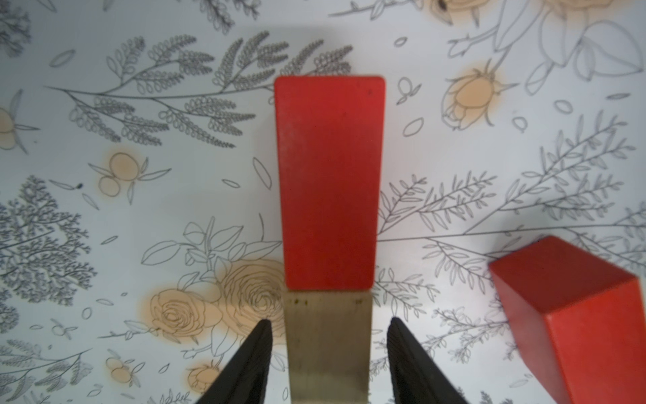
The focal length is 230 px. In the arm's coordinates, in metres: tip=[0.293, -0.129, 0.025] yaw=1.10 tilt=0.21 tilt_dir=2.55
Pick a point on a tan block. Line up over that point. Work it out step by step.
Tan block: pixel (328, 345)
Where the gripper would land: (326, 329)
Error right in the picture ≈ 0.001 m
Error up in the picture ≈ 0.009 m (measured in the arm's xy plane; from this camera angle, the point appears below the landing spot)
Picture right, in the arm's axes = (cos(yaw), sin(yaw)) = (cos(1.10), sin(1.10)) = (0.454, 0.891)
Picture up, in the arm's axes = (-sin(yaw), cos(yaw)) = (-0.891, 0.454)
Move = error right × picture right + error up × picture up = 0.001 × (0.454, 0.891) + 0.009 × (-0.891, 0.454) = (-0.008, 0.005) m
New position = tip + move = (0.293, -0.129) + (-0.008, 0.005) = (0.285, -0.124) m
Distance to move = √((-0.008)² + 0.005²) = 0.009 m
Lined up before moving (within 0.02 m)? 0.009 < 0.02, so yes
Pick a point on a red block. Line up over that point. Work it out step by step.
Red block: pixel (330, 182)
Where the gripper would land: (326, 329)
Error right in the picture ≈ 0.001 m
Error up in the picture ≈ 0.062 m
Picture right, in the arm's axes = (cos(yaw), sin(yaw)) = (cos(1.10), sin(1.10)) = (0.454, 0.891)
Picture up, in the arm's axes = (-sin(yaw), cos(yaw)) = (-0.891, 0.454)
Move = error right × picture right + error up × picture up = 0.001 × (0.454, 0.891) + 0.062 × (-0.891, 0.454) = (-0.055, 0.029) m
New position = tip + move = (0.293, -0.129) + (-0.055, 0.029) = (0.238, -0.100) m
Distance to move = √((-0.055)² + 0.029²) = 0.062 m
Lined up before moving (within 0.02 m)? 0.062 ≥ 0.02, so no
